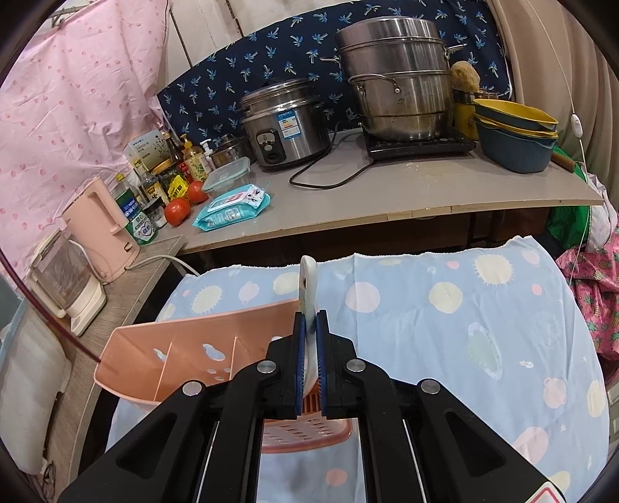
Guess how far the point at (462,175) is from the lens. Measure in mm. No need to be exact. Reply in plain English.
I'd say 409 millimeters.

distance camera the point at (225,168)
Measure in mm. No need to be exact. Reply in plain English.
Looks like 688 millimeters.

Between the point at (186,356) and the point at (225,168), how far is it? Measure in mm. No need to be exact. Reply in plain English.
I'd say 658 millimeters.

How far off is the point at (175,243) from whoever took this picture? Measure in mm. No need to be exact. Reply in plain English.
I'd say 481 millimeters.

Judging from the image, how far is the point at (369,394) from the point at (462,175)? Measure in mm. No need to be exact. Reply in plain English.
I get 510 millimeters.

